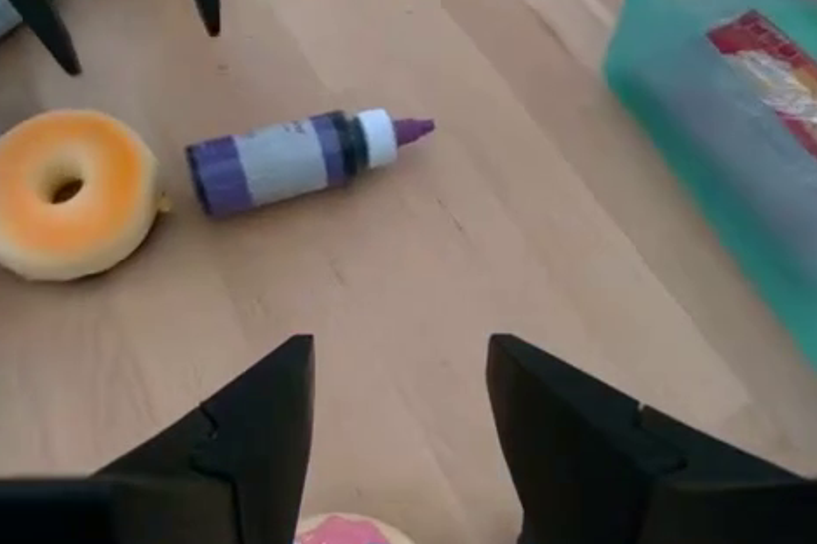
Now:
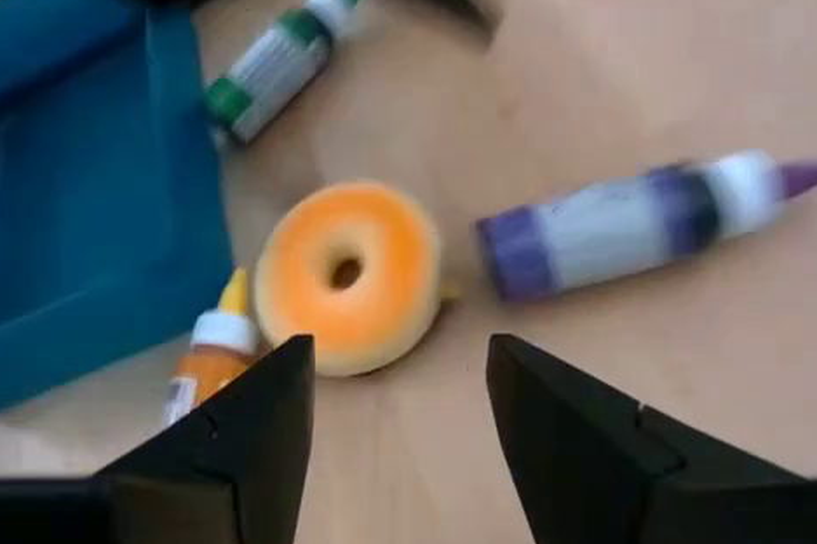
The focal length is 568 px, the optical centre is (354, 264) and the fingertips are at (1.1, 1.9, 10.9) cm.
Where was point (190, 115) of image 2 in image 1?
out of view
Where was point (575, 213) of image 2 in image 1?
[264, 141]
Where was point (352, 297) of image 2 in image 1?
[73, 211]
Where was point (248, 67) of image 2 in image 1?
out of view
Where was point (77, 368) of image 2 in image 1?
out of view
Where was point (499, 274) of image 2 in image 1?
[203, 191]
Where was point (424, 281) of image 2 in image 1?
[140, 195]
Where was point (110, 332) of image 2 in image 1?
out of view
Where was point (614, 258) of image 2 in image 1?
[293, 180]
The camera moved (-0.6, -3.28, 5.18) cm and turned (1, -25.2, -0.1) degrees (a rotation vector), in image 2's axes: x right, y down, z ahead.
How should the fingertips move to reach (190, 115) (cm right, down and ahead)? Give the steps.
Match in image 1: out of view, so can't triangulate
Depth by eye ≈ 30.0 cm
Right of the camera = (x - centre x) × depth / focal length = (190 - 354) × 30.0 / 568 = -8.7 cm
Down from the camera = (y - centre y) × depth / focal length = (115 - 264) × 30.0 / 568 = -7.9 cm
Offset = (right, down, depth) - fingertips = (-8.7, -7.9, 30.0) - (1.1, 1.9, 10.9) = (-9.8, -9.8, 19.1) cm
Is that point where the fingertips would close? no
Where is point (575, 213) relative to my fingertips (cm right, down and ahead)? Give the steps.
Match in image 1: (264, 141)
Lens distortion: small
Without the rotation = (264, 141) rotated by (-1, 25.2, 0.1) degrees = (519, 148)
Shift in y = 148 - 213 = -65 px
Pixels from centre = 148 - 264 = -116 px
Depth = (focal length × move down - pixels from centre × move ahead) / shift = (568 × (-3.28) - (-116) × 5.18) / (-65) = (-1863.04 - (-600.88)) / (-65) = -1262.16 / (-65) = 19.4 cm
Right of the camera = (x - centre x) × depth / focal length = (575 - 354) × 19.4 / 568 = 7.5 cm
Down from the camera = (y - centre y) × depth / focal length = (213 - 264) × 19.4 / 568 = -1.7 cm
Offset = (right, down, depth) - fingertips = (7.5, -1.7, 19.4) - (1.1, 1.9, 10.9) = (6.4, -3.6, 8.5) cm
Is that point where the fingertips would close? no
